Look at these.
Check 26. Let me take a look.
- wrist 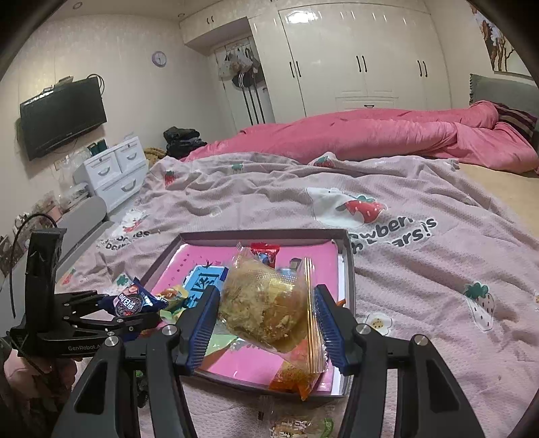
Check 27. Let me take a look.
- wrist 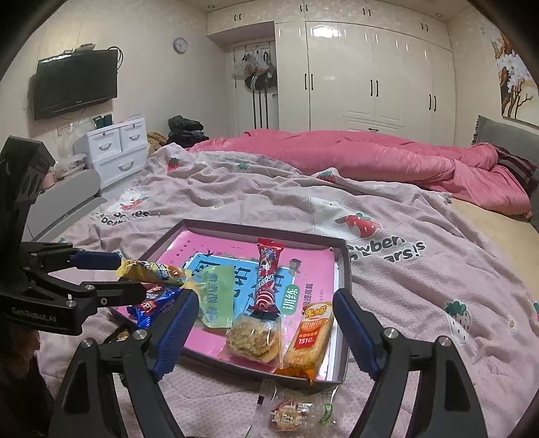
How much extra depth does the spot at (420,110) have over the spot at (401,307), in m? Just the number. 1.428
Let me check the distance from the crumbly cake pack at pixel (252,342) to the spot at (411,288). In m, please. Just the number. 0.228
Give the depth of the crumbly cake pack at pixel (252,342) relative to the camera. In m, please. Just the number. 0.177
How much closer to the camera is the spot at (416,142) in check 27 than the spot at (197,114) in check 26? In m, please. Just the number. 1.334
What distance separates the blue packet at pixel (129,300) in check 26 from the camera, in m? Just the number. 0.188
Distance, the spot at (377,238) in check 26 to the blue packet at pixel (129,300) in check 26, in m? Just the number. 0.345
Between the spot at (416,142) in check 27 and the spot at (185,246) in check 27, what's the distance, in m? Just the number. 1.529
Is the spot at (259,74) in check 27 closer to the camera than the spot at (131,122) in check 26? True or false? False.
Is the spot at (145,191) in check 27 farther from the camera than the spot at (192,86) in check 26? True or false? False.
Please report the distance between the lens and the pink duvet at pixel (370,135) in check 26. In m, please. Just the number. 0.566
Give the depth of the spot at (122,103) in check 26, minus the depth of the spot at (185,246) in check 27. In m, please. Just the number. 0.954
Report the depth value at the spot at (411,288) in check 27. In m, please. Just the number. 0.236
